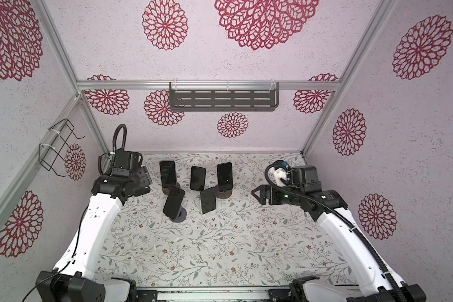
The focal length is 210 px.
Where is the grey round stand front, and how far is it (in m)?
(182, 214), 0.984 m
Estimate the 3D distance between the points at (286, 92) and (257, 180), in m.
0.452
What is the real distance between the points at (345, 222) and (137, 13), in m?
0.926
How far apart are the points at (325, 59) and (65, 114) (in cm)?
111.5
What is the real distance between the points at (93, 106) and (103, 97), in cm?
8.0
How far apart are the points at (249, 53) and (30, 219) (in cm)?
102.9
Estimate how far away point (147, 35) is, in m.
0.812
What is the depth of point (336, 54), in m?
0.866
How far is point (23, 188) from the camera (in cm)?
64.7
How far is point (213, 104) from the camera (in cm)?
95.5
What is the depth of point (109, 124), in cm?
113.2
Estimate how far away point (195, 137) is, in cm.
121.4
